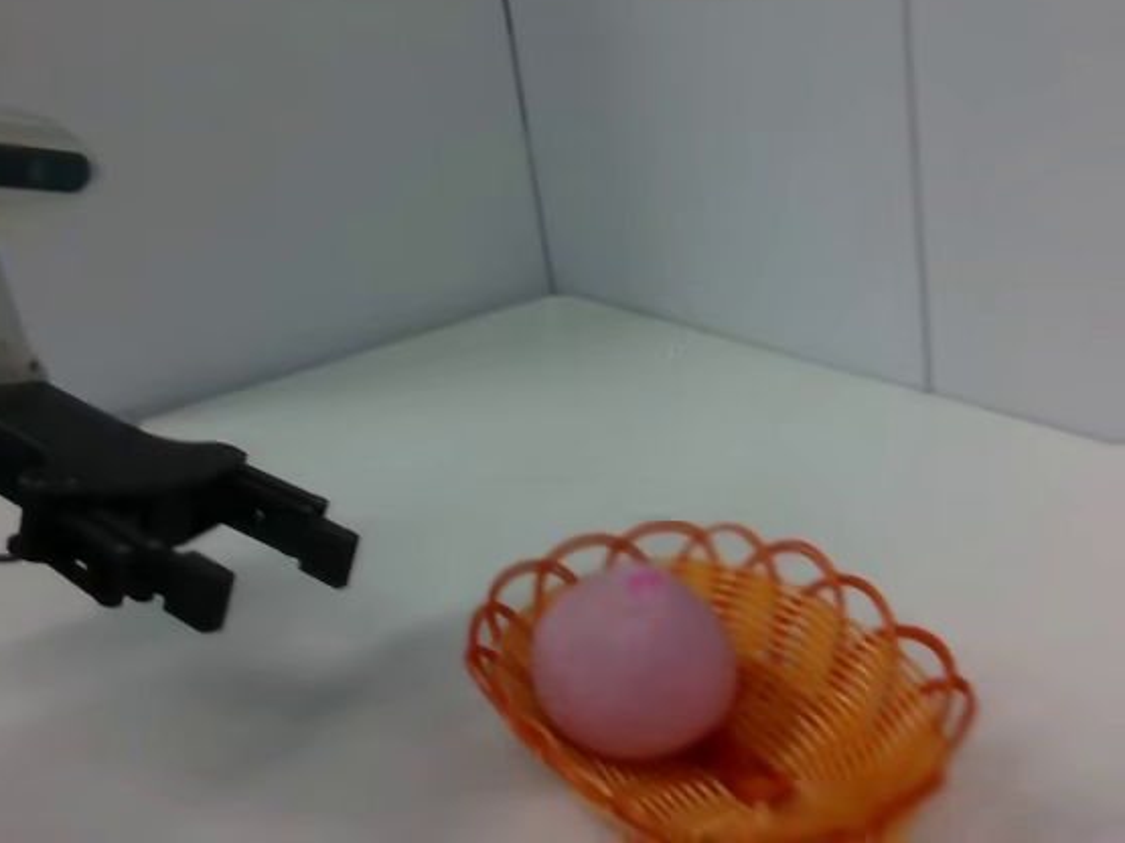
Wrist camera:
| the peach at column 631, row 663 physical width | 6.4 cm |
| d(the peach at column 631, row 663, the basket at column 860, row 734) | 7.2 cm |
